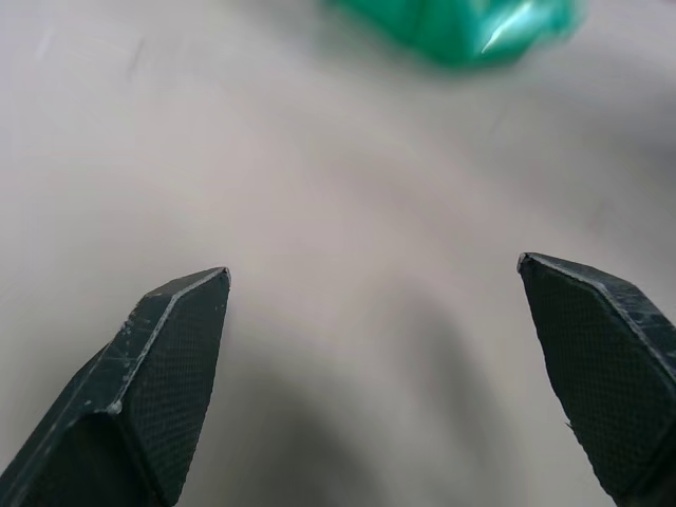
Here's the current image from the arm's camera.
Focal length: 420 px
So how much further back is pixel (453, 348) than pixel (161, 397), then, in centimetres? Approx. 4.9 centimeters.
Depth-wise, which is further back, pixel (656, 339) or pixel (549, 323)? Pixel (549, 323).
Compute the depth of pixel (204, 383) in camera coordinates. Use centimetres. Approx. 8.0 centimeters.
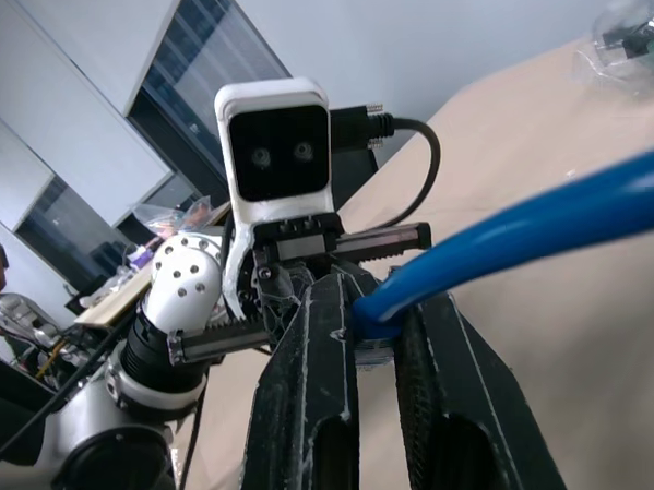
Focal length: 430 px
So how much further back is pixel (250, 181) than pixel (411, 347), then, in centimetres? Approx. 11.0 centimeters.
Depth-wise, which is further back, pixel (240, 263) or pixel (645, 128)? Pixel (645, 128).
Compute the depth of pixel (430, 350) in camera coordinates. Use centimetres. Approx. 6.6 centimeters.
